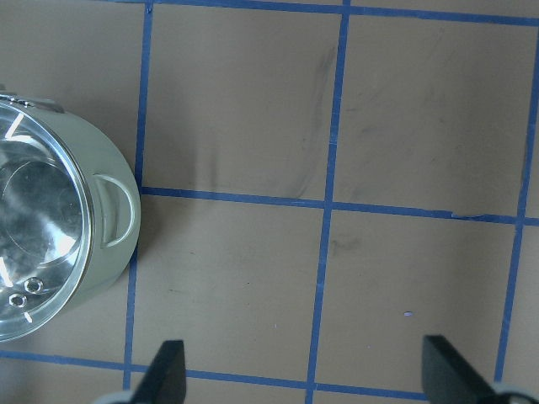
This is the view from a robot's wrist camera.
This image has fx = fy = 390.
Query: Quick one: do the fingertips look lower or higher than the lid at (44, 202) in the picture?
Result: Lower
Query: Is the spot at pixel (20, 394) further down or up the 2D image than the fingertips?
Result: Down
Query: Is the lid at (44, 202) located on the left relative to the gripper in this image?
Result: Yes
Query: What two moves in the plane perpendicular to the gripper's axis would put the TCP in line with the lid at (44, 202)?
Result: Left 28.7 centimetres, up 2.9 centimetres
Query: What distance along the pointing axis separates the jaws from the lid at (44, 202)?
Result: 31.3 centimetres
